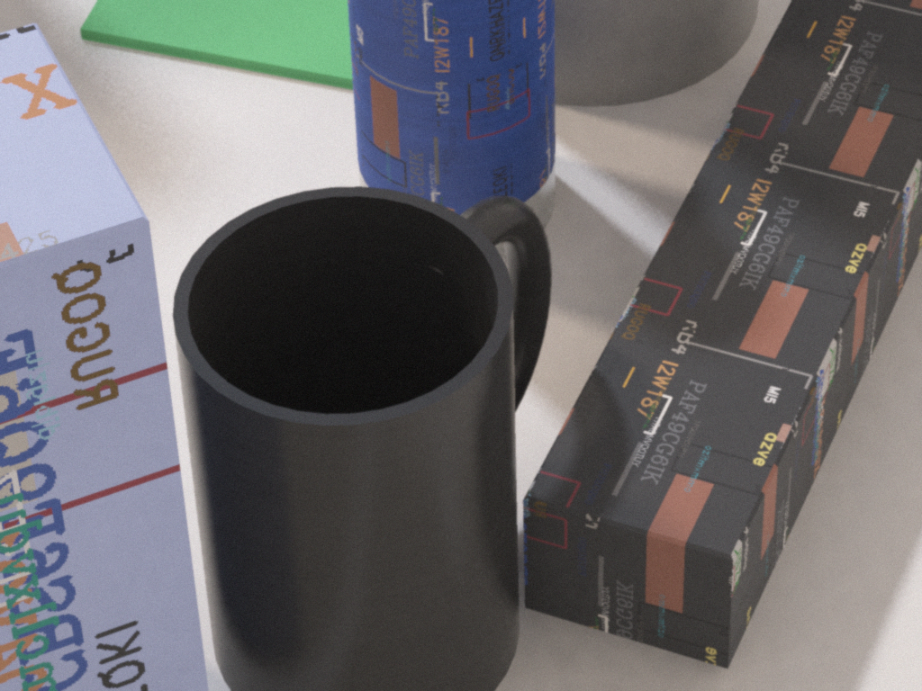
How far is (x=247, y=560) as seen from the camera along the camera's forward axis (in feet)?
2.203

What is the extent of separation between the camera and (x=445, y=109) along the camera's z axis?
77.0cm

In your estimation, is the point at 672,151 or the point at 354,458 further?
the point at 672,151

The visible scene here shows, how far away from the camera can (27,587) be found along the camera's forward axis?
2.035 feet

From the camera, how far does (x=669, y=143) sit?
2.744 feet

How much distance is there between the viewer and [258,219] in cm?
67.4

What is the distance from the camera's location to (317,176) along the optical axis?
83.1 centimetres

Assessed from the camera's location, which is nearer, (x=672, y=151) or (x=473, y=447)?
(x=473, y=447)

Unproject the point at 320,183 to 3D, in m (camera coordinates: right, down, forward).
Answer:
(-0.035, -0.041, 0.829)

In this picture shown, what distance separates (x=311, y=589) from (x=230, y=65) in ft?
0.758

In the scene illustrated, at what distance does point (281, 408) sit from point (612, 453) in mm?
102

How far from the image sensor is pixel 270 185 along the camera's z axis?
829 mm

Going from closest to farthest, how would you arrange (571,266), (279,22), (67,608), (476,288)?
(67,608)
(476,288)
(571,266)
(279,22)

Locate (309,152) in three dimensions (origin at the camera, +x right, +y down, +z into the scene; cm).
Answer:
(-3.8, -4.9, 83.7)

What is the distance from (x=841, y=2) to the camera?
0.816m

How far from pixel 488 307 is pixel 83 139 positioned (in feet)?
0.382

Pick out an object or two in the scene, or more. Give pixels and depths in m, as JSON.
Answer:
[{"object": "mug", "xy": [369, 496], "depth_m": 0.647}]

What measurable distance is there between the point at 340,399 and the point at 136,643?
0.315 ft
